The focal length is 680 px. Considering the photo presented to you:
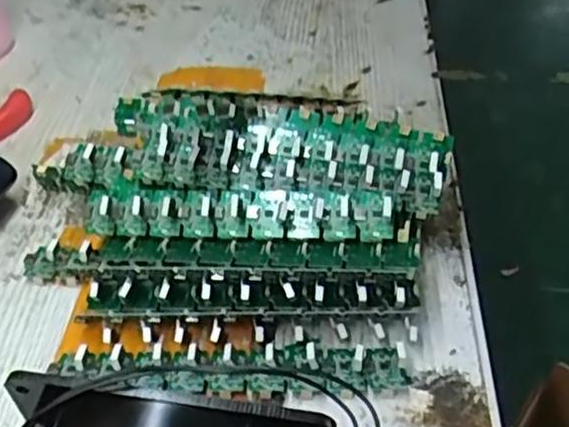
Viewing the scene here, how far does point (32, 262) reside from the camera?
43.9cm

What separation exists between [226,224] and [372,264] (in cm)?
9.3

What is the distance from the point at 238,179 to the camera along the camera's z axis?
1.399 ft

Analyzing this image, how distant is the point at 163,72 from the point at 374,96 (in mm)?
189

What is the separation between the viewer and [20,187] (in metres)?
0.496

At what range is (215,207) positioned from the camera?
42.0cm

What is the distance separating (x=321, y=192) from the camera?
1.358 ft

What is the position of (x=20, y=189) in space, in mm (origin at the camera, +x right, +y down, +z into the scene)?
(-194, -18, 495)

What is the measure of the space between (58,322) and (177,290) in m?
0.075

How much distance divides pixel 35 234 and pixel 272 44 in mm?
281

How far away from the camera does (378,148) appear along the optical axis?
42.7 centimetres

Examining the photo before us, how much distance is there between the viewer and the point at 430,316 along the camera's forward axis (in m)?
0.409

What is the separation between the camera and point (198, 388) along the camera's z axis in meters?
0.373

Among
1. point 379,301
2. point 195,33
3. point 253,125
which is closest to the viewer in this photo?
point 379,301

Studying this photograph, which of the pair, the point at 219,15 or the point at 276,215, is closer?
the point at 276,215

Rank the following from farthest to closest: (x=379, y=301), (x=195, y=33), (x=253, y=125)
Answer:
(x=195, y=33) > (x=253, y=125) > (x=379, y=301)

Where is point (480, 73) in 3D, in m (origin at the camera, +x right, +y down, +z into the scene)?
(0.511, -0.366, 1.753)

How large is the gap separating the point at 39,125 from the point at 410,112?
0.992ft

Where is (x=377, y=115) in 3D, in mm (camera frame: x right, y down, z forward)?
(75, -79, 546)

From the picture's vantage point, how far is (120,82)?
586mm

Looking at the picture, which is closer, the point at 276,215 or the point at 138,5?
the point at 276,215

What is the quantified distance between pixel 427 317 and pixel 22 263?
26.1 cm
